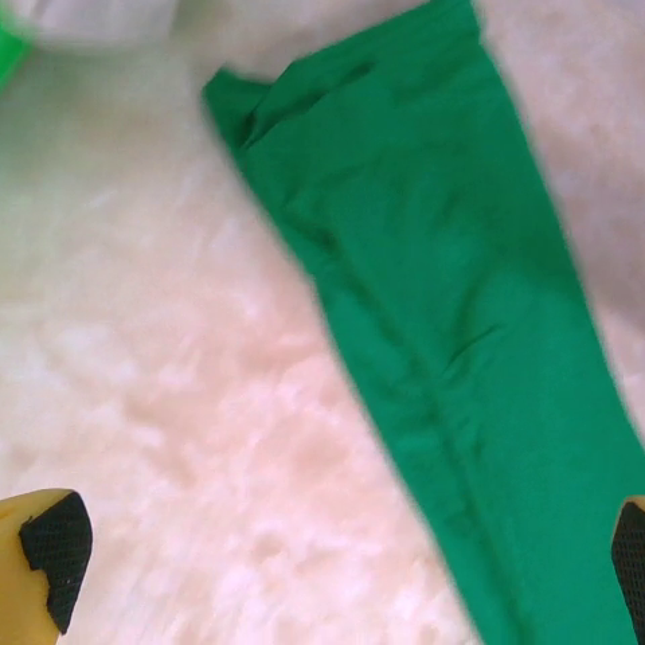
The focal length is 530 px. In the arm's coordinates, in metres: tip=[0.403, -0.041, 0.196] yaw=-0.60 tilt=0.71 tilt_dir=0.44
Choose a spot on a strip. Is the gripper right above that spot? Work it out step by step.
Strip: pixel (462, 337)
Going straight down, the gripper lands at: (200, 446)
Error right in the image ≈ 0.147 m
Error up in the image ≈ 0.060 m
Image right, in the arm's axes = (cos(yaw), sin(yaw)) = (cos(-0.60), sin(-0.60)) = (0.825, -0.565)
Image up, in the arm's axes = (-sin(yaw), cos(yaw)) = (0.565, 0.825)
Move = error right * image right + error up * image up = 0.147 * (0.825, -0.565) + 0.060 * (0.565, 0.825) = (0.155, -0.034) m
Target = tip + move = (0.403, -0.041) + (0.155, -0.034) = (0.558, -0.075) m
Length of the move = sqrt(0.155^2 + (-0.034)^2) = 0.159 m
Lined up (within 0.02 m)? 0.159 >= 0.02, so no
